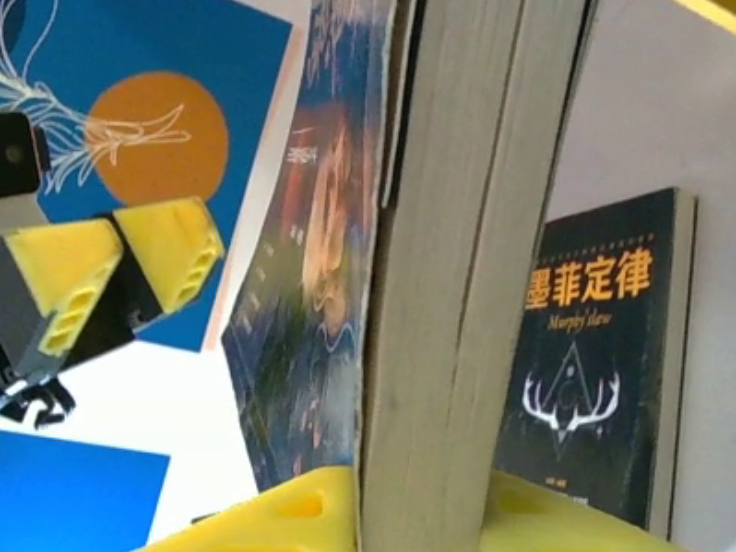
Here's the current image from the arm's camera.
The distance from the camera to the antler book at (593, 359) is forty-one centimetres.
Of pixel (484, 163) and pixel (174, 122), the one nearer the lens is pixel (484, 163).
The dark blue book at (463, 266) appears at a camera distance of six centimetres.
A straight line from the dark blue book at (463, 266) to the antler book at (593, 359) would be thirty-eight centimetres long.
From where the picture was taken, pixel (176, 135) is about eighty-four centimetres away.
When pixel (718, 65) and pixel (451, 13) are compared by camera distance, the farther is pixel (718, 65).
